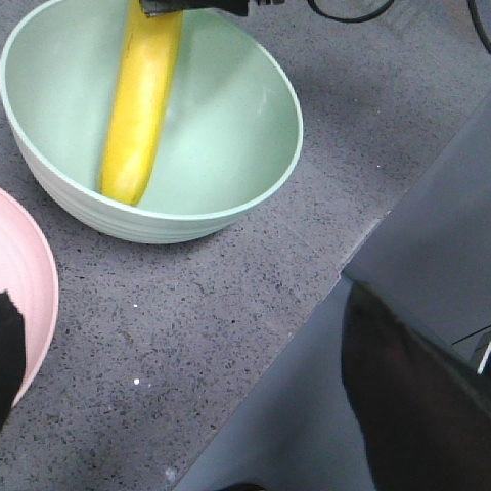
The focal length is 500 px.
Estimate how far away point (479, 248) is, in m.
0.998
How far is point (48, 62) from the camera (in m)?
0.353
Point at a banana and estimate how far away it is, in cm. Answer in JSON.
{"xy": [150, 48], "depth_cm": 35.6}
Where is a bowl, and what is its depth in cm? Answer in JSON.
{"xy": [230, 143], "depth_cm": 39.7}
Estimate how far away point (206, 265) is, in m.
0.375
